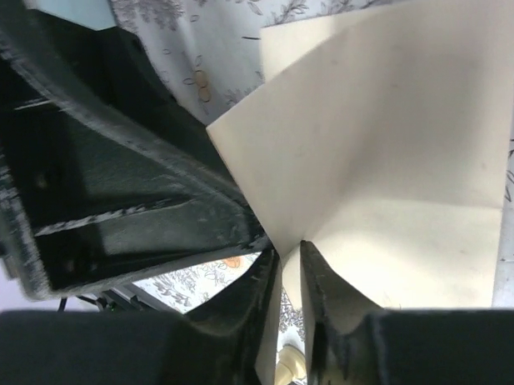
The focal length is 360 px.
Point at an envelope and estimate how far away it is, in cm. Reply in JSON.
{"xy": [361, 145], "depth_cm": 14.0}
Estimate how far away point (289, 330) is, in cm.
24.8
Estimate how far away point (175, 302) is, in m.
0.373
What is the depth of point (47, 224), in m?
0.113
